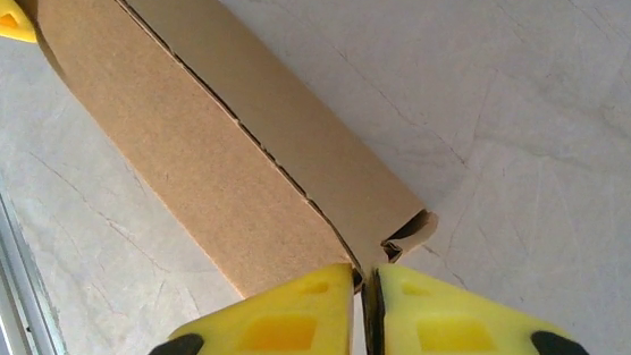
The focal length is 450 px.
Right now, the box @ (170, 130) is 85 mm from the gripper tips.
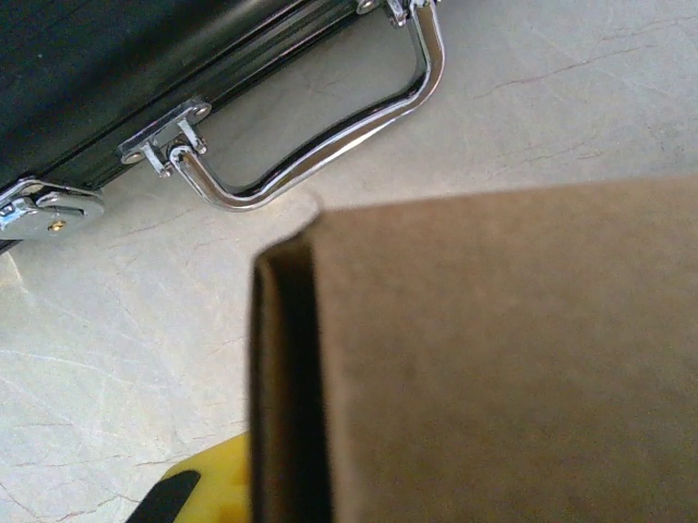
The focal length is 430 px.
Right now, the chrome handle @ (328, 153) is 105 mm from the gripper tips.
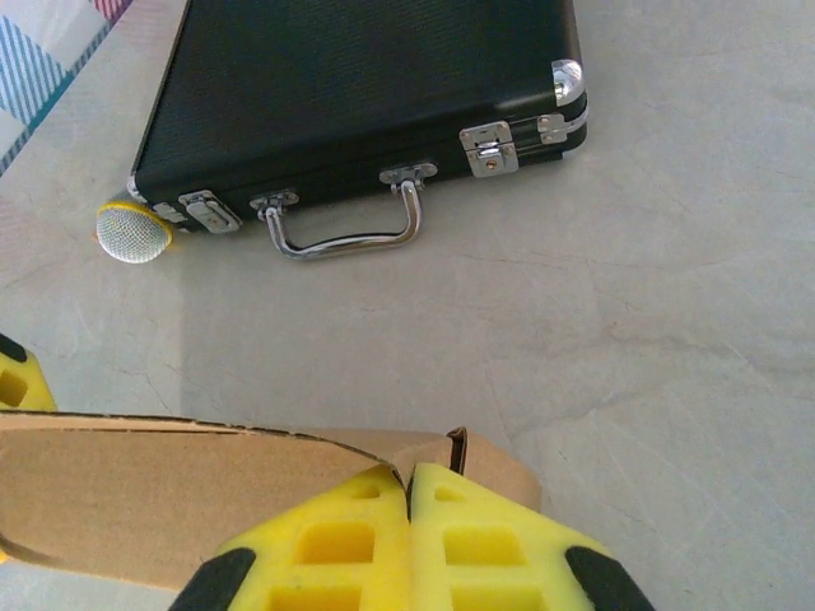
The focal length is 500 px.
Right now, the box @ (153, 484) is 63 mm from the gripper tips.
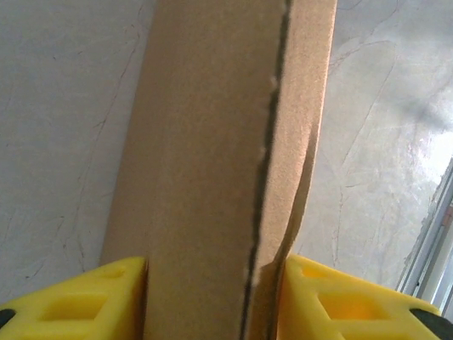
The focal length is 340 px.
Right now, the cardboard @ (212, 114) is 46 mm from the gripper tips.
